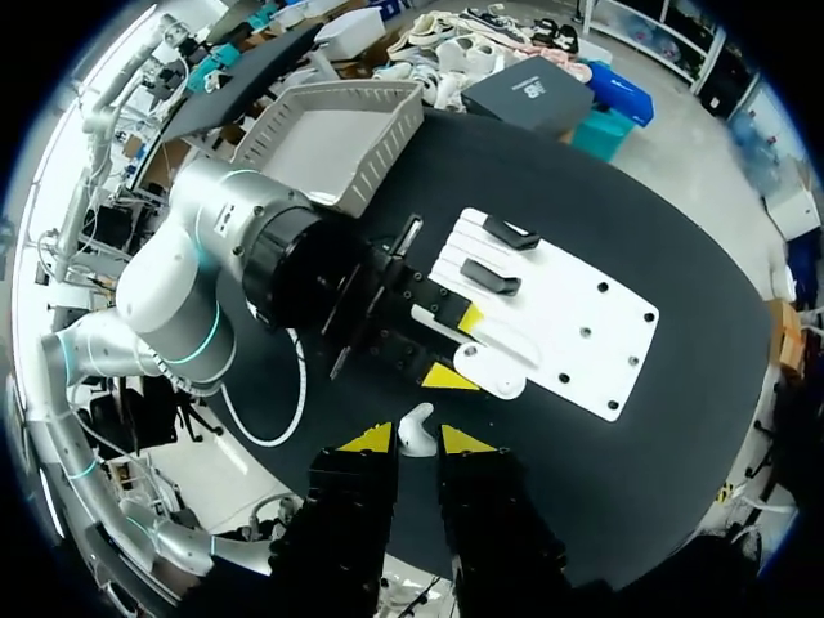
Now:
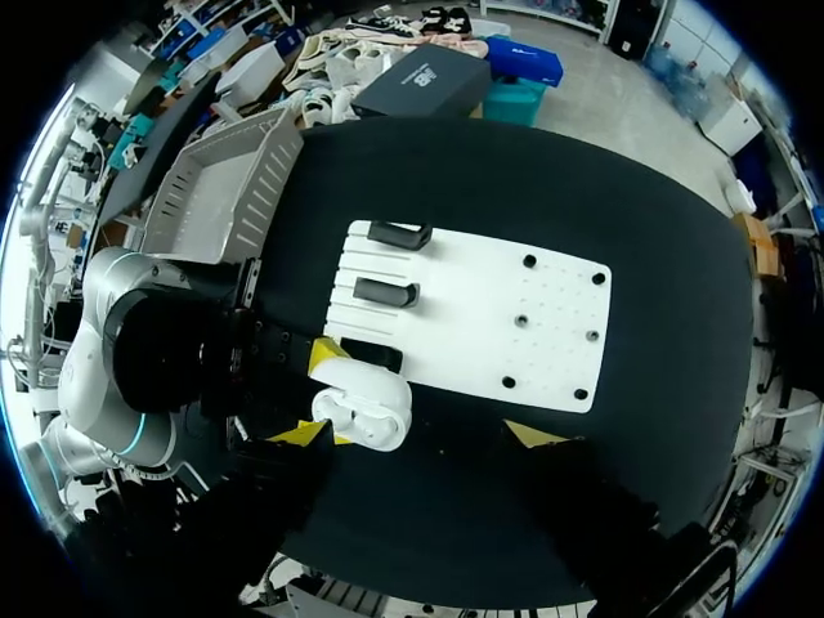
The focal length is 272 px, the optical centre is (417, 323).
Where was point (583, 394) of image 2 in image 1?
[615, 406]
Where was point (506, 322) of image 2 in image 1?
[574, 330]
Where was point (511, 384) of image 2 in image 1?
[566, 380]
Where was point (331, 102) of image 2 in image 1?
[437, 83]
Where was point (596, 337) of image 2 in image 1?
[636, 363]
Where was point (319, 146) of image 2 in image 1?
[435, 127]
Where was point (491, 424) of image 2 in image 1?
[539, 410]
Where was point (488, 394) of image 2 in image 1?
[545, 383]
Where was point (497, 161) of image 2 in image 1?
[594, 195]
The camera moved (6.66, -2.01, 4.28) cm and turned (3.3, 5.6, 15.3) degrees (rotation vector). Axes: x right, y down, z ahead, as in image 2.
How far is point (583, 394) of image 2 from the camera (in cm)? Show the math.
Match in image 1: (615, 406)
Lens distortion: too large to triangulate
Depth by eye ≈ 23.0 cm
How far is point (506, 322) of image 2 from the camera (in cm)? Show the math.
Match in image 1: (574, 330)
Lens distortion: too large to triangulate
Depth by eye ≈ 25.6 cm
